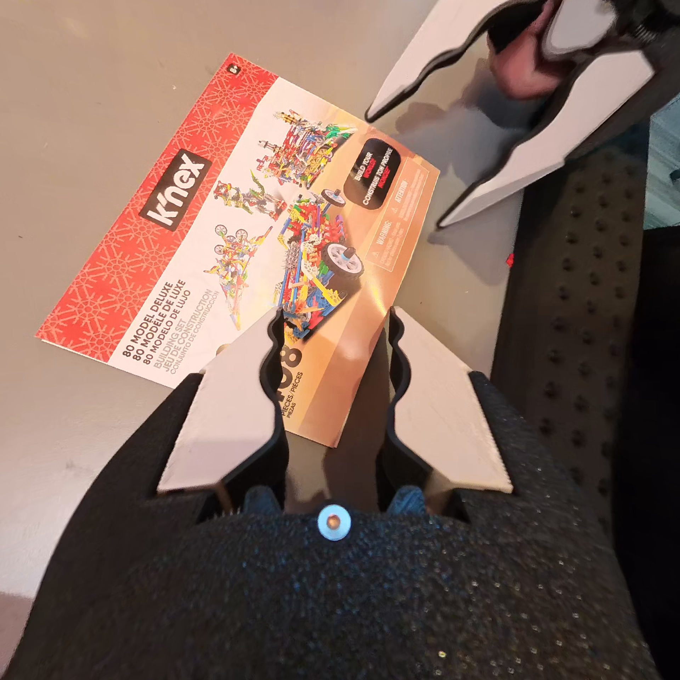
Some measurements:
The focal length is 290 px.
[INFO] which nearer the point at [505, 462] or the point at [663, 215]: point at [505, 462]
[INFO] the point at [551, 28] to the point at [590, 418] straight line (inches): 8.4
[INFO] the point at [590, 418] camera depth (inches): 6.9
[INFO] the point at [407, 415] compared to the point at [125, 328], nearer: point at [407, 415]
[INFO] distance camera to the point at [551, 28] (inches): 5.8
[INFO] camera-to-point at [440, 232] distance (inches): 7.5
